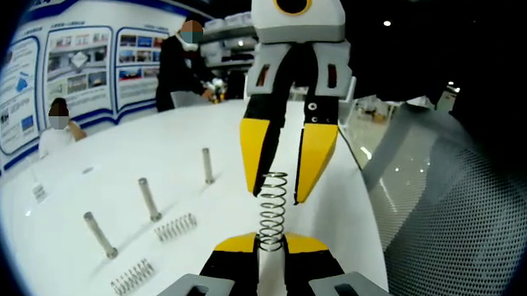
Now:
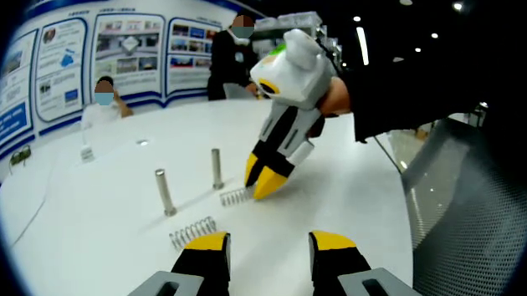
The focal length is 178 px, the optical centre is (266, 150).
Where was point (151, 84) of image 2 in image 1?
[102, 101]
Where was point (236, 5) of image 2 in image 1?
[183, 9]
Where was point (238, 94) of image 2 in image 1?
[187, 101]
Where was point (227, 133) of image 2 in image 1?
[170, 148]
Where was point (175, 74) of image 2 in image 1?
[124, 87]
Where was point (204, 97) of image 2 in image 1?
[153, 109]
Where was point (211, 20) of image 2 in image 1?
[158, 27]
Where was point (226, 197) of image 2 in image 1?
[163, 230]
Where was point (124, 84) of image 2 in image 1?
[75, 104]
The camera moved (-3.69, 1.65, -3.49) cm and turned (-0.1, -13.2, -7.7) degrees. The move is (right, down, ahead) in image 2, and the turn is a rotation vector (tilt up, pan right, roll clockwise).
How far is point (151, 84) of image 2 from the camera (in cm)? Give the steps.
In image 1: (102, 101)
Lens distortion: too large to triangulate
Depth ~ 171.6 cm
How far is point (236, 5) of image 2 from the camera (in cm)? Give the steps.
In image 1: (183, 9)
Lens distortion: too large to triangulate
Depth ~ 228.4 cm
